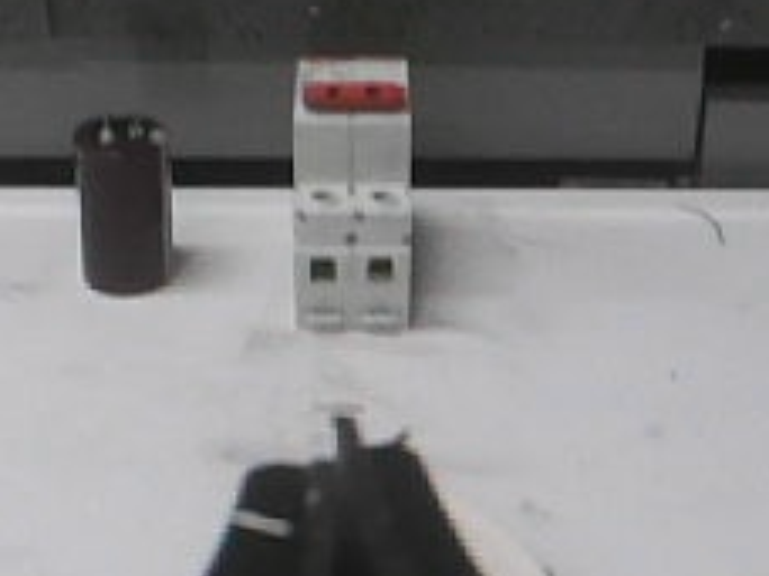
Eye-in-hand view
In the real world, how wide is the black cylinder seen at x=123, y=153? Measure in inches.
1 inch
Which is larger when measured along its greatest length, the breaker seen at x=355, y=99 or the black cylinder seen at x=123, y=153?
the breaker
Please tell me the depth of the black cylinder seen at x=123, y=153 as seen from the camera. Measure in inches.
20 inches
Find the distance between the breaker seen at x=355, y=99 and the camera. Measure in inches.
19 inches
Is the breaker seen at x=355, y=99 more than 0.8 inches wide, edge to edge? Return a boolean.
true
